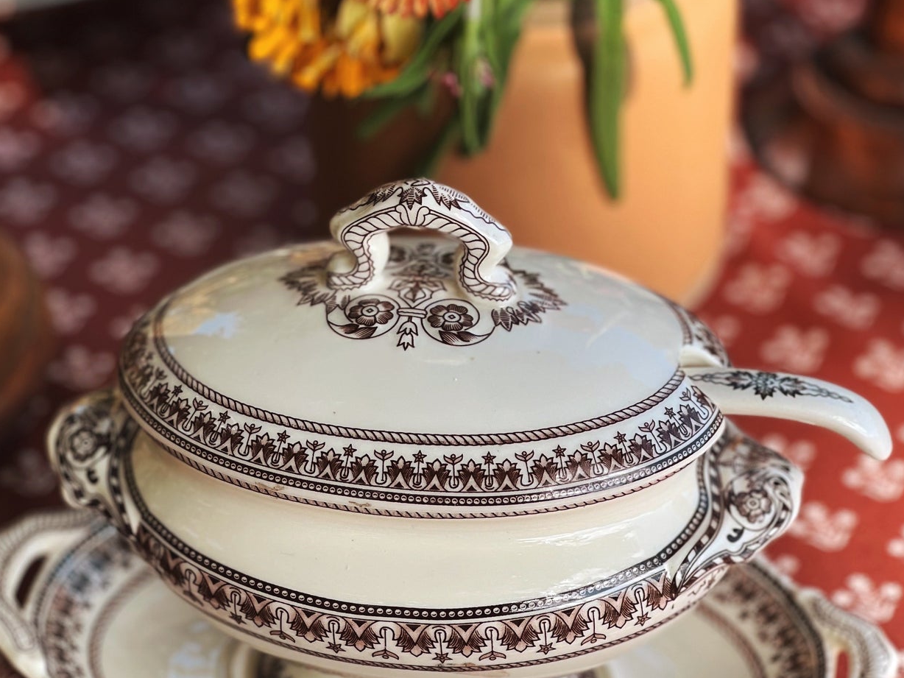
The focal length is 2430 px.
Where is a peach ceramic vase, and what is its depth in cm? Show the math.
Pixel: (559, 140)
Edge pixels: (320, 191), (733, 110)
Span in the image = √((733 − 320)² + (191 − 110)²) = 421 px
Actual span ≈ 12.9 cm
Distance from the camera = focal length × actual span / span in the image = 2430 × 12.9 / 421 = 74.5 cm
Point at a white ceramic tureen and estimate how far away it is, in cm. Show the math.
Pixel: (435, 475)
Edge pixels: (55, 458), (883, 453)
Span in the image = √((883 − 55)² + (458 − 453)²) = 828 px
Actual span ≈ 18.8 cm
Distance from the camera = focal length × actual span / span in the image = 2430 × 18.8 / 828 = 55.2 cm
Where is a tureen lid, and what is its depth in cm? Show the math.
Pixel: (422, 366)
Edge pixels: (121, 358), (724, 362)
Span in the image = √((724 − 121)² + (362 − 358)²) = 603 px
Actual span ≈ 13.6 cm
Distance from the camera = focal length × actual span / span in the image = 2430 × 13.6 / 603 = 54.8 cm
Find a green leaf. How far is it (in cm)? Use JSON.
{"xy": [606, 76], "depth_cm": 71.0}
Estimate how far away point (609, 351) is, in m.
0.554
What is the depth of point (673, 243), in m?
0.776
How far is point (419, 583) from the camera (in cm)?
54.1
